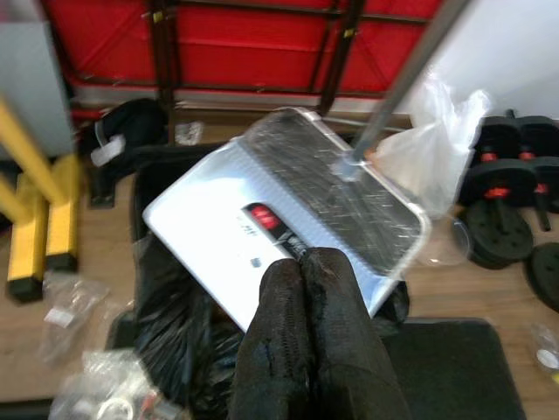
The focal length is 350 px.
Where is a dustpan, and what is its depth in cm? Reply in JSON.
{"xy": [286, 188], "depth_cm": 37.7}
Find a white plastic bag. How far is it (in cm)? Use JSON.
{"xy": [425, 157], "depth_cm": 95.8}
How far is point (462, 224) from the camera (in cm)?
98.3
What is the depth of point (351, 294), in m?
0.073
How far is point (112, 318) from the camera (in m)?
0.774
